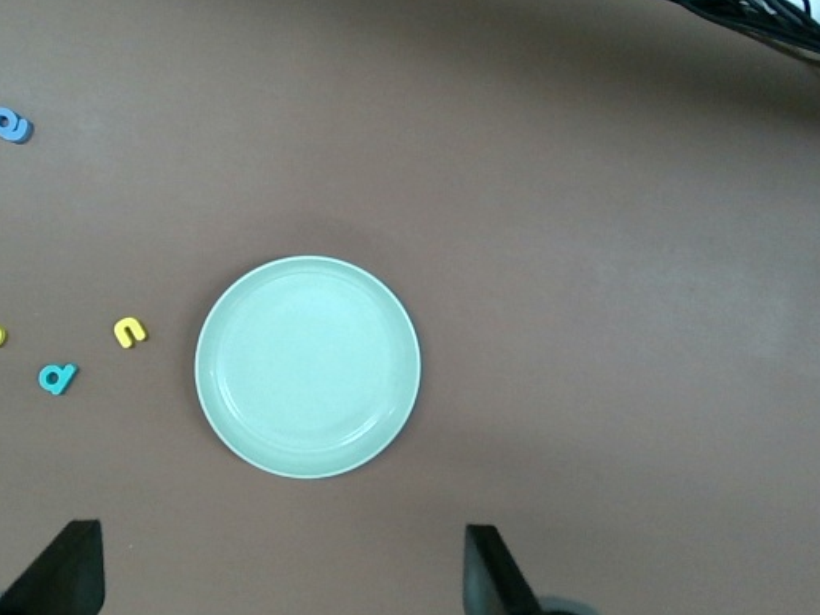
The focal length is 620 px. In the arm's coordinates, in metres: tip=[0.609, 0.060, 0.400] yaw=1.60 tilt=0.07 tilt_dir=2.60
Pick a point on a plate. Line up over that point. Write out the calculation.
Plate: pixel (305, 355)
Going straight down, the gripper lands at: (298, 353)
Error right in the picture ≈ 0.007 m
Error up in the picture ≈ -0.001 m
Picture right, in the arm's axes = (cos(yaw), sin(yaw)) = (cos(1.60), sin(1.60)) = (-0.029, 1.000)
Picture up, in the arm's axes = (-sin(yaw), cos(yaw)) = (-1.000, -0.029)
Move = error right × picture right + error up × picture up = 0.007 × (-0.029, 1.000) + (-0.001) × (-1.000, -0.029) = (0.001, 0.007) m
Target = tip + move = (0.609, 0.060) + (0.001, 0.007) = (0.610, 0.067) m
Length of the move = √(0.001² + 0.007²) = 0.007 m
Lined up before the move (within 0.02 m)? 0.007 < 0.02, so yes
